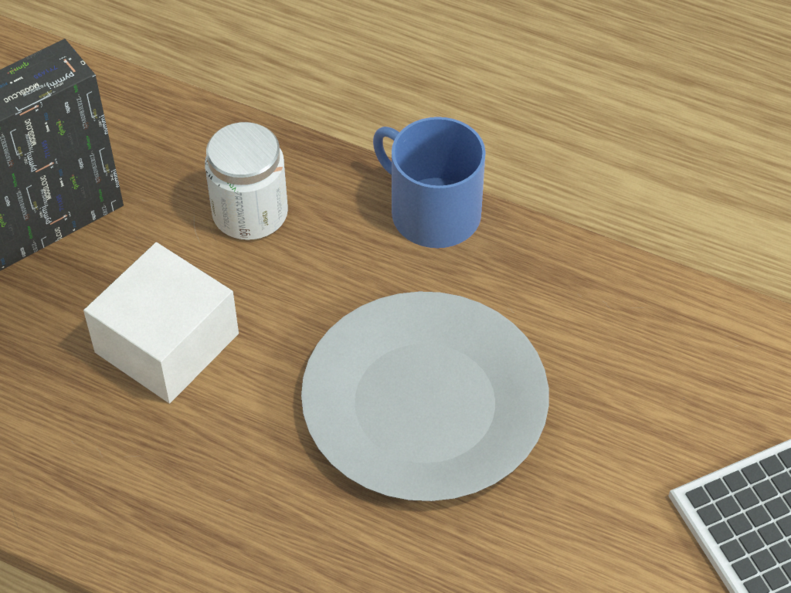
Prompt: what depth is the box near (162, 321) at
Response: Approximately 1.46 meters

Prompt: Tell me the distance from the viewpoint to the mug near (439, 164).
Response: Approximately 1.63 meters

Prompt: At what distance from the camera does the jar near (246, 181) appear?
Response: Approximately 1.53 meters

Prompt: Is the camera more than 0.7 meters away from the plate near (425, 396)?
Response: Yes

